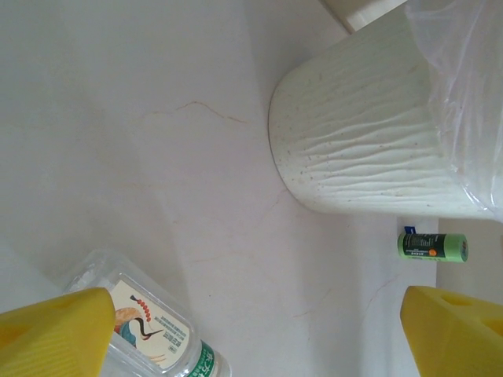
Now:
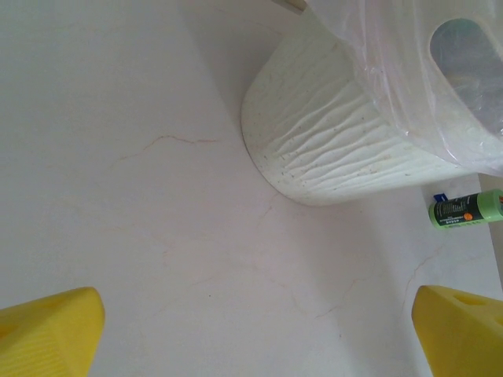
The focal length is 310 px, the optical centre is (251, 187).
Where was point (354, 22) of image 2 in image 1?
[451, 53]
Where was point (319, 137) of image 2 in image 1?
[360, 148]
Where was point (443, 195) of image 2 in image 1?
[413, 228]
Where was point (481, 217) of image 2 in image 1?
[443, 255]
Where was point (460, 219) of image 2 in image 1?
[424, 253]
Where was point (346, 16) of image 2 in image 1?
[445, 45]
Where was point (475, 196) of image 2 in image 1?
[443, 236]
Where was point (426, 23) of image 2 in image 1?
out of view
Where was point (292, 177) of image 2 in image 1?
[310, 178]
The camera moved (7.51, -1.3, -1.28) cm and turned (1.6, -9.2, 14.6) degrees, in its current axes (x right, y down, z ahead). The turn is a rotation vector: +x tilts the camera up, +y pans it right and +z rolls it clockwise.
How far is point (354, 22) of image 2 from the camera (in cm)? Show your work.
Same point in image 1: (451, 53)
Lens distortion: small
Without the rotation = (451, 53) rotated by (-1.6, 9.2, -14.6) degrees = (480, -9)
Shift in x = 480 - 354 = 126 px
Pixels from centre = 480 - 251 = 229 px
Depth = (focal length · move right - pixels from centre · move ahead) / shift = (310 · 7.51 - 229 · (-1.28)) / 126 = (2328.1 - (-293.12)) / 126 = 2621.22 / 126 = 20.8 cm
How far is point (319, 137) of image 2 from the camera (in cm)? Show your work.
Same point in image 1: (360, 148)
Lens distortion: small
Without the rotation = (360, 148) rotated by (-1.6, 9.2, -14.6) degrees = (405, 120)
Shift in x = 405 - 319 = 86 px
Pixels from centre = 405 - 251 = 154 px
Depth = (focal length · move right - pixels from centre · move ahead) / shift = (310 · 7.51 - 154 · (-1.28)) / 86 = (2328.1 - (-197.12)) / 86 = 2525.22 / 86 = 29.4 cm
